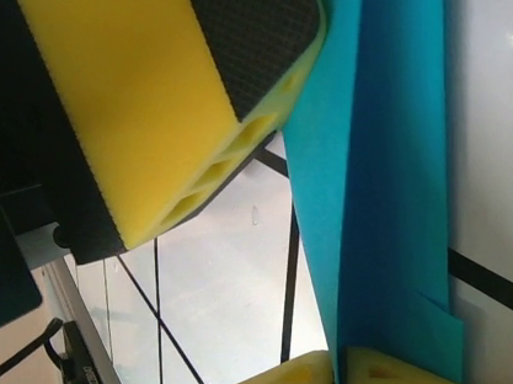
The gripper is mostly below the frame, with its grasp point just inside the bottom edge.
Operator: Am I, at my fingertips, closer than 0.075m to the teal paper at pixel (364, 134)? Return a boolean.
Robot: True
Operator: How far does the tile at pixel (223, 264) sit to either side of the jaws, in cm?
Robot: left 3.5
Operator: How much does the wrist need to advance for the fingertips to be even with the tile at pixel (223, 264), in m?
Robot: 0.056
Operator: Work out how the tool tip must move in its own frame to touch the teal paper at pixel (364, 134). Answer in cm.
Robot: right 0.4; up 4.5; forward 1.1
